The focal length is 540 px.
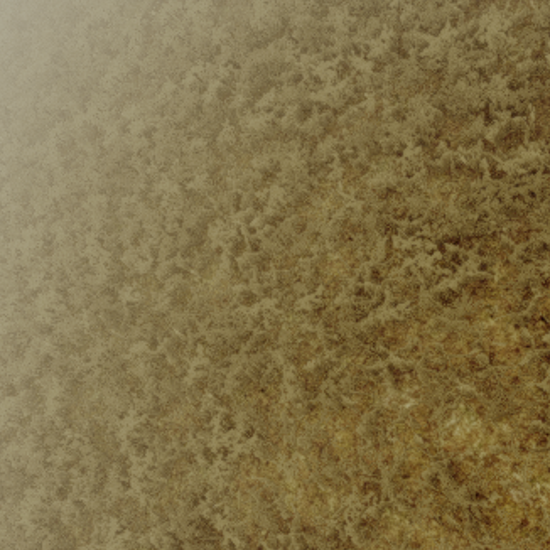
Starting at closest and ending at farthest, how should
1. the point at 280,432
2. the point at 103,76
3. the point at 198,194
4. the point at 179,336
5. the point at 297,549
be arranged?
the point at 297,549 < the point at 280,432 < the point at 179,336 < the point at 198,194 < the point at 103,76

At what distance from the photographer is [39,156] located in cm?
1150

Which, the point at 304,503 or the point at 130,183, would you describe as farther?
the point at 130,183

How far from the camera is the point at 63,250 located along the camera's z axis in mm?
9832

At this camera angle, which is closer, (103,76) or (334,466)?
(334,466)

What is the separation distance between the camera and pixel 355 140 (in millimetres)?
7941

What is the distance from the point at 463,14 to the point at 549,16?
3.54ft

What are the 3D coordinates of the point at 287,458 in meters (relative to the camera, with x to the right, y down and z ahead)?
(0.09, 2.33, 7.46)

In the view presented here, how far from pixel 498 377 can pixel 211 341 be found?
3.58 meters

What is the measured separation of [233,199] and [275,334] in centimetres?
253

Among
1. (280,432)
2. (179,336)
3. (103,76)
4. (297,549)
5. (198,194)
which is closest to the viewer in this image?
(297,549)

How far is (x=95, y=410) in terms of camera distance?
29.3 ft

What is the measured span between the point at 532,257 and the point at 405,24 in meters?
4.42

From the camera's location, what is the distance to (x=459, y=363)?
7.01 m

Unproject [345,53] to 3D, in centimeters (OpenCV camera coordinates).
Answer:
(115, -381, 918)

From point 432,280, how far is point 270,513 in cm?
355

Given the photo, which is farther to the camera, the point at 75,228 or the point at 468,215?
the point at 75,228

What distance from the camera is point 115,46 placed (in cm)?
1174

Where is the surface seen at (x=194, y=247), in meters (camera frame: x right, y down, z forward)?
(-1.43, -0.50, 9.25)

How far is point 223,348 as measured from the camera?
798cm

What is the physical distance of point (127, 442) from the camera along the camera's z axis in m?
7.99

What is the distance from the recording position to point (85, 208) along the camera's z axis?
9829mm

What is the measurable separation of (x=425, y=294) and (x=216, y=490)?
3.80 metres
